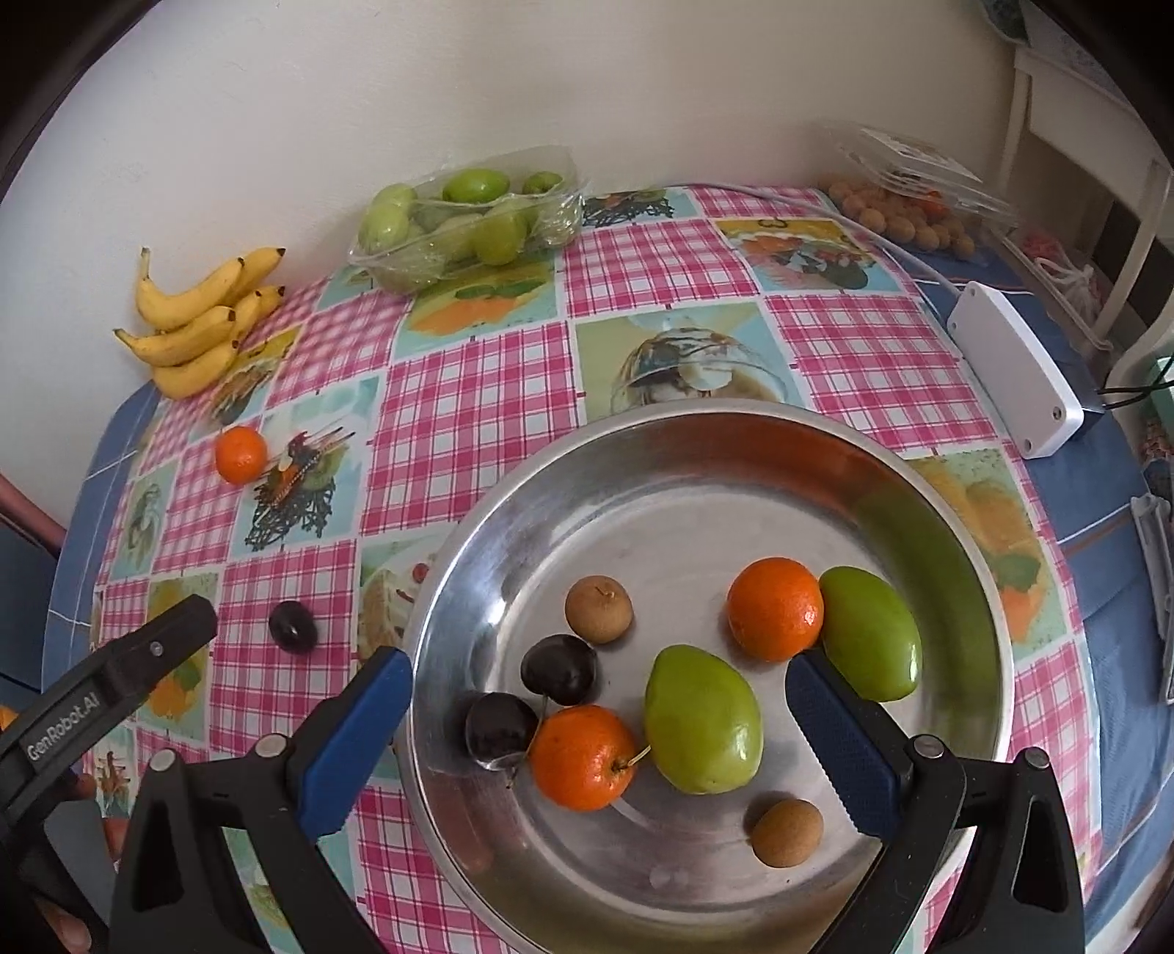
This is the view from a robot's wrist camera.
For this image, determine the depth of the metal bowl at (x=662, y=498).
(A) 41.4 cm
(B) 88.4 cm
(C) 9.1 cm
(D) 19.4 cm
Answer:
(D)
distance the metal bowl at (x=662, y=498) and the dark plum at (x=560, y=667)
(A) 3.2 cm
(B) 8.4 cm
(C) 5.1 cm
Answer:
(B)
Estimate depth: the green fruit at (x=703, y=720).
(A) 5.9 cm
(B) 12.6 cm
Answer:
(B)
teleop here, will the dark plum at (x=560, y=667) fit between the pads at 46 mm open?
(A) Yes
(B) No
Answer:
(A)
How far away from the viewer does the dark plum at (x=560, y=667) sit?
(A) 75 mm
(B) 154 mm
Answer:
(B)
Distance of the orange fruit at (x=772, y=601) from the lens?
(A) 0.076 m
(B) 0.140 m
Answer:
(B)
